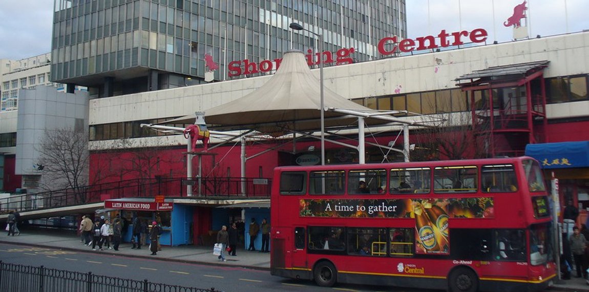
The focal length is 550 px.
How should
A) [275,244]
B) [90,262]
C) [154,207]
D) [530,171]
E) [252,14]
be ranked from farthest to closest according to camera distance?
[252,14]
[154,207]
[90,262]
[275,244]
[530,171]

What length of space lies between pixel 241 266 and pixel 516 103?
60.1 ft

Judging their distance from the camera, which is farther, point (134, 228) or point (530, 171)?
point (134, 228)

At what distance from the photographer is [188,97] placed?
47312 mm

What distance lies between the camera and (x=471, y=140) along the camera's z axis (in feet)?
93.0

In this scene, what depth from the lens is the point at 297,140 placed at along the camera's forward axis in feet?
136

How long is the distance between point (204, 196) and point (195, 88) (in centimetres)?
1807

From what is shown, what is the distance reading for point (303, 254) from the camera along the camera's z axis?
61.9 ft

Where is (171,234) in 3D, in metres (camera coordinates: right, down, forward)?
(-7.08, 5.13, 31.50)

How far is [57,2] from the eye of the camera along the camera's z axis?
198 feet

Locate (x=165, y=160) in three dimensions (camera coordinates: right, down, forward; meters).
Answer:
(-11.30, 1.23, 47.72)

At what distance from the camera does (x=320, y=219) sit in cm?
1856

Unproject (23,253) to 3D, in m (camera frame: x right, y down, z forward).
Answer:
(-13.67, 5.44, 27.56)

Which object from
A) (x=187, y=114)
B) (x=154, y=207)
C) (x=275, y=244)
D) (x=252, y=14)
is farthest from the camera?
(x=252, y=14)

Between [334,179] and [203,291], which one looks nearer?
[203,291]

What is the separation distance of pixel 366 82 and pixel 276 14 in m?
40.1

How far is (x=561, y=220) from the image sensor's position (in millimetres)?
18297

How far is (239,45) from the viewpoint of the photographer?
2566 inches

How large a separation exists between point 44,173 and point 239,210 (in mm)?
31563

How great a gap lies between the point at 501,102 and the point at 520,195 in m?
17.8

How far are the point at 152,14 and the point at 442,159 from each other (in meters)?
34.6

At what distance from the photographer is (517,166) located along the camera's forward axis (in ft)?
50.2
